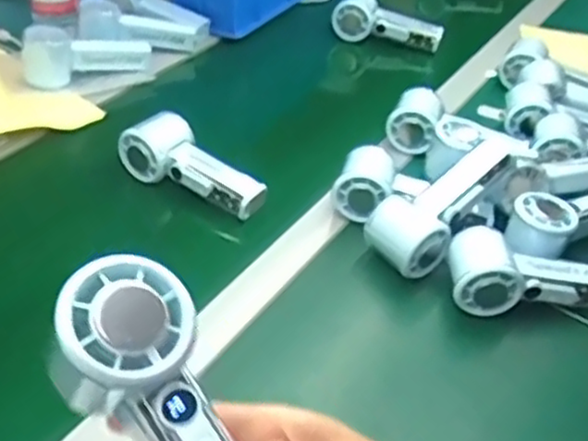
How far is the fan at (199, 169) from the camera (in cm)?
70.6
